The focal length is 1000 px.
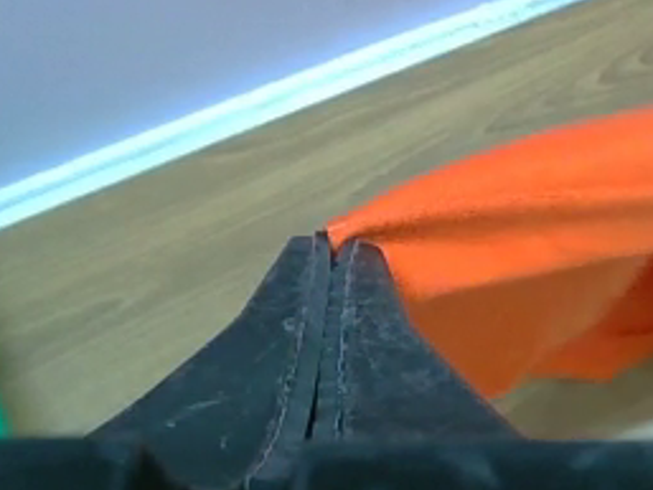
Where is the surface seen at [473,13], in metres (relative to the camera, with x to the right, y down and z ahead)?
(0.103, -0.161, 0.678)

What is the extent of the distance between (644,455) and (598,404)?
21.89 inches

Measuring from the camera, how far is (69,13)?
49.8 centimetres

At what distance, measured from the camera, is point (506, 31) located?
0.68m

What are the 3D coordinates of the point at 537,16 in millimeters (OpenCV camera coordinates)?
(149, -161, 682)

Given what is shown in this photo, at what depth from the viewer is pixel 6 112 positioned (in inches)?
21.46

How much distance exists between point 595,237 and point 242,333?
3.44 inches

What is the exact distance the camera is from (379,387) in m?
0.09

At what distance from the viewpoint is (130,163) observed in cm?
61.7

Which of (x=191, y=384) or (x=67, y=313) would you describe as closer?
(x=191, y=384)

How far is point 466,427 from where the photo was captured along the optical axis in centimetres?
7.9

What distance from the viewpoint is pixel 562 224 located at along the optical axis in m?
0.17

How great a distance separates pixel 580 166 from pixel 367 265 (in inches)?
2.27

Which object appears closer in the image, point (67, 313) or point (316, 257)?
point (316, 257)

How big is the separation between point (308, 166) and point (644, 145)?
0.46 meters

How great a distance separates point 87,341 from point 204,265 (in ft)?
0.26

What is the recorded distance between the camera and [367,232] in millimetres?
148

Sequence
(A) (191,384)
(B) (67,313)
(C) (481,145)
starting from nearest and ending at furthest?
1. (A) (191,384)
2. (B) (67,313)
3. (C) (481,145)

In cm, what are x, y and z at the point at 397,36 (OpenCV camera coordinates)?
(4.9, -14.2, 66.4)

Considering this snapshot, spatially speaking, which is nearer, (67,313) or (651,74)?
(67,313)

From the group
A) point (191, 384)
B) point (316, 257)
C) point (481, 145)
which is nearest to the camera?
point (191, 384)

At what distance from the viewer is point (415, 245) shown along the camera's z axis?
0.507 ft
